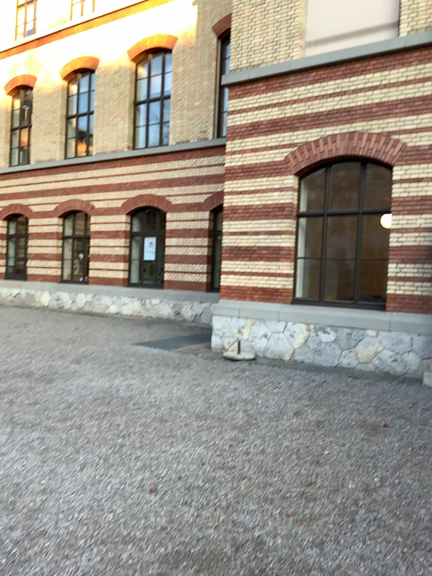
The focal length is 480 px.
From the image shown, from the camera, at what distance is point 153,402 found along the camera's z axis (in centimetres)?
497

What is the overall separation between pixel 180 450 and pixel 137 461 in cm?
40

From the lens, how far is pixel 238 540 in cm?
284

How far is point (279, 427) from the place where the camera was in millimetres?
4559

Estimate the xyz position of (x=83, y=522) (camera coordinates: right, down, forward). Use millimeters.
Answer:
(-823, 1500, 2982)

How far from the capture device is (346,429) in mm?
4516

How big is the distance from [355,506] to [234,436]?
1369mm

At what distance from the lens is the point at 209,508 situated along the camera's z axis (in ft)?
10.4

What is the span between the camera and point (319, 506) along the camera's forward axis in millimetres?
3236

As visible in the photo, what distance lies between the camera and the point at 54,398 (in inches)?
193

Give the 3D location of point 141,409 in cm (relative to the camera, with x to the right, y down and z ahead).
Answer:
(-74, 129, 481)

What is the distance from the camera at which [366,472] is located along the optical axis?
376cm

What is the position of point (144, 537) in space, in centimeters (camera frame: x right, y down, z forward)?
(-42, 152, 283)

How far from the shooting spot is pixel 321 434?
4.43 metres
